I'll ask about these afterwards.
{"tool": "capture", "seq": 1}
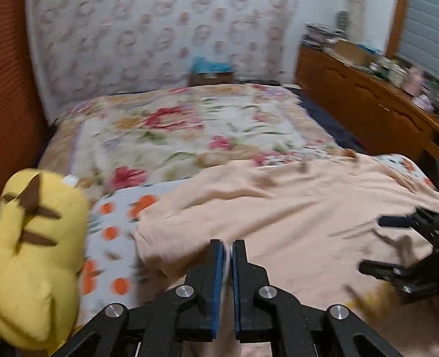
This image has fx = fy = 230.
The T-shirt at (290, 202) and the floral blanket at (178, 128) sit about 73.2 cm from each other.
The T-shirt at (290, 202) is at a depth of 29.6 cm.
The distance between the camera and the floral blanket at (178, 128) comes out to 93.4 cm.
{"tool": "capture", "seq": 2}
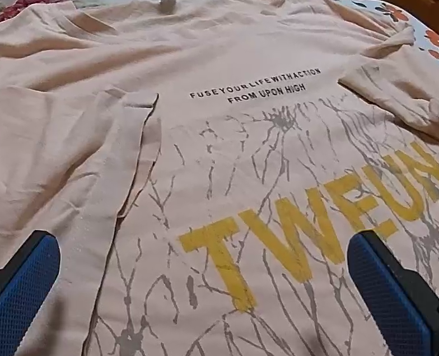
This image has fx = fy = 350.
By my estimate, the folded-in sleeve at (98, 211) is 15.6 cm from the camera.
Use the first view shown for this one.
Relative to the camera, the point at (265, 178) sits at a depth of 31.5 cm.
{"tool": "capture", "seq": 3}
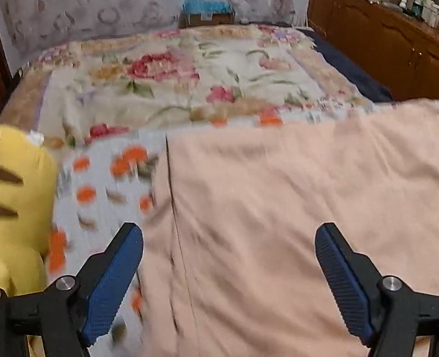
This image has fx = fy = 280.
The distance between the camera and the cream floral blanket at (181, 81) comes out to 86.5 cm.
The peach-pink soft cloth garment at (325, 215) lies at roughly 23.5 cm from the camera.
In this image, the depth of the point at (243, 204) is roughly 24.0 cm.
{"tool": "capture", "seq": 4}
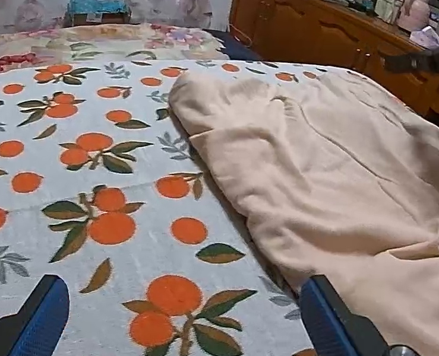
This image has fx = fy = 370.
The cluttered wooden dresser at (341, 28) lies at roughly 152.0 cm from the camera.
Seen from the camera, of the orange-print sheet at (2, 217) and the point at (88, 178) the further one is the point at (88, 178).
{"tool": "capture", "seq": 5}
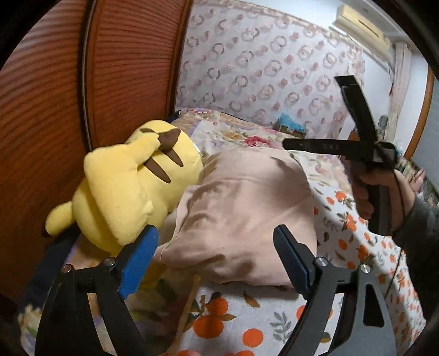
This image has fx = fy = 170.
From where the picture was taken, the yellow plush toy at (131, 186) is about 28.6 cm away.
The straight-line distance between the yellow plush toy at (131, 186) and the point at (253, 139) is 91.1 cm.
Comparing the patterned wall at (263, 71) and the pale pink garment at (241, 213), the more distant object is the patterned wall.
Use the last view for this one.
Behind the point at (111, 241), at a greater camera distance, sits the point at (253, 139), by 77.0 cm.
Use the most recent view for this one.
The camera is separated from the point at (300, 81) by 148.3 cm.
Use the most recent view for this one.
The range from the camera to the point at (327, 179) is 88.3 cm.
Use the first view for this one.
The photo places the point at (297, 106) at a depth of 121.1 cm.
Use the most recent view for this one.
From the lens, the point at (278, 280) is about 12.1 cm away.
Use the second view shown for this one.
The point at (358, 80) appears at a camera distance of 25.5 cm.
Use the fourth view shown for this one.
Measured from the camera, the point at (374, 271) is 20.3 cm away.
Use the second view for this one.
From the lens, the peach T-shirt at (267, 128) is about 21.2 cm away.
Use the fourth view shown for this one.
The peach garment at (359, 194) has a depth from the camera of 26.0 cm.
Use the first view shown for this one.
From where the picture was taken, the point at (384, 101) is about 117.7 cm away.
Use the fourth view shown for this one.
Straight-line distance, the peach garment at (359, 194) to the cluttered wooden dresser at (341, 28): 151.1 cm.
